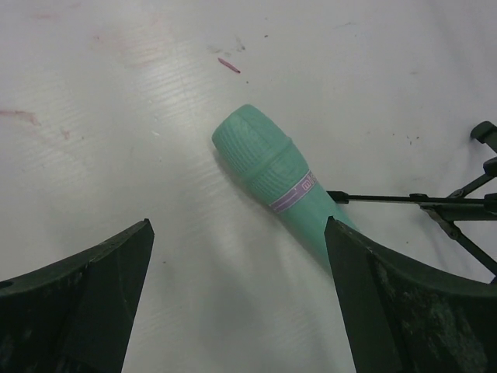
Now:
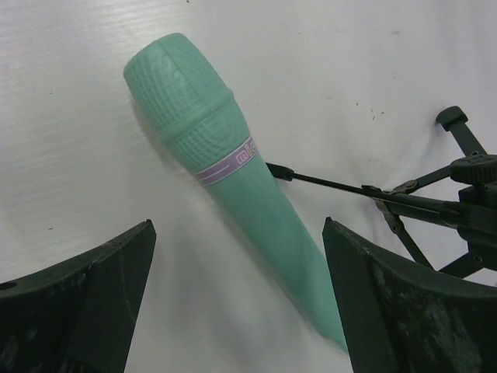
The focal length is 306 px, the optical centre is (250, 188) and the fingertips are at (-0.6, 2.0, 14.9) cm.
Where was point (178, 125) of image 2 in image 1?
[256, 167]
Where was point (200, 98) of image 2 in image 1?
[270, 145]
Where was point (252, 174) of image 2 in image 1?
[316, 197]
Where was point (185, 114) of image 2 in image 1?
[261, 158]
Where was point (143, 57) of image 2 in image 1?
[227, 124]
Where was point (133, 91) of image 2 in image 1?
[221, 148]
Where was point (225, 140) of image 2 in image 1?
[292, 173]
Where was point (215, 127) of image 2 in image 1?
[283, 165]
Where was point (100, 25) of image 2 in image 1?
[191, 109]
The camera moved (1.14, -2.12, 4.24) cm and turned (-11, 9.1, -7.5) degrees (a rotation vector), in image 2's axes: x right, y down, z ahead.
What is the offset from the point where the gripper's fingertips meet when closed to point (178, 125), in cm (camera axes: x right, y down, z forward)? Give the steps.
Match in image 1: (256, 167)
Lens distortion: small
Corrected for the turn = (256, 167) rotated by (11, -9.1, 7.5) degrees = (213, 104)
Disparity in x = 213 - 178 = 35 px
Pixels from centre = 213 - 250 = -37 px
Depth = (focal length * move right - pixels from centre * move ahead) / disparity = (306 * 1.14 - (-37) * 4.24) / 35 = (348.84 - (-156.88)) / 35 = 505.72 / 35 = 14.4 cm
Right of the camera = (x - centre x) * depth / focal length = (178 - 250) * 14.4 / 306 = -3.4 cm
Down from the camera = (y - centre y) * depth / focal length = (125 - 188) * 14.4 / 306 = -3.0 cm
Offset = (right, down, depth) - fingertips = (-3.4, -3.0, 14.4) - (-0.6, 2.0, 14.9) = (-2.8, -5.0, -0.5) cm
Between the fingers? no
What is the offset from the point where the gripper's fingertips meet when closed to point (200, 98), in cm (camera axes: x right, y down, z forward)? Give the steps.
Match in image 1: (270, 145)
Lens distortion: small
Corrected for the turn = (270, 145) rotated by (11, -9.1, 7.5) degrees = (231, 83)
Disparity in x = 231 - 200 = 31 px
Pixels from centre = 231 - 250 = -19 px
Depth = (focal length * move right - pixels from centre * move ahead) / disparity = (306 * 1.14 - (-19) * 4.24) / 31 = (348.84 - (-80.56)) / 31 = 429.4 / 31 = 13.9 cm
Right of the camera = (x - centre x) * depth / focal length = (200 - 250) * 13.9 / 306 = -2.3 cm
Down from the camera = (y - centre y) * depth / focal length = (98 - 188) * 13.9 / 306 = -4.1 cm
Offset = (right, down, depth) - fingertips = (-2.3, -4.1, 13.9) - (-0.6, 2.0, 14.9) = (-1.7, -6.1, -1.0) cm
Between the fingers? no
